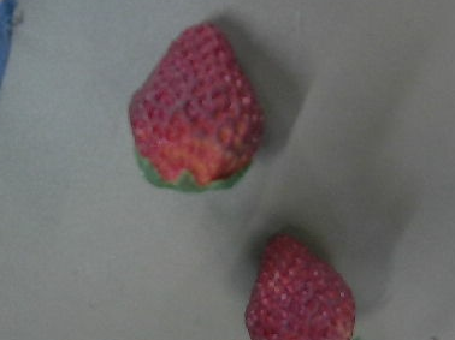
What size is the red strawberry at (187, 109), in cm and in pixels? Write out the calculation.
Physical size ≈ 3.3 cm
Endpoints: (162, 59), (226, 187)
Apparent size = √((226 − 162)² + (187 − 59)²) = 143 px
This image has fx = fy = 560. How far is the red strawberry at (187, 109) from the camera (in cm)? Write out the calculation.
Distance = focal length × physical size ÷ apparent size = 560 × 3.3 ÷ 143 = 12.9 cm
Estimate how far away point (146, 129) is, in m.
0.123
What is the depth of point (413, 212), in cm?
15.7
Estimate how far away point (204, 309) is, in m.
0.180
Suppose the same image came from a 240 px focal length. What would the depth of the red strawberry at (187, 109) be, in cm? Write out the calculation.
Distance = focal length × physical size ÷ apparent size = 240 × 3.3 ÷ 143 = 5.5 cm
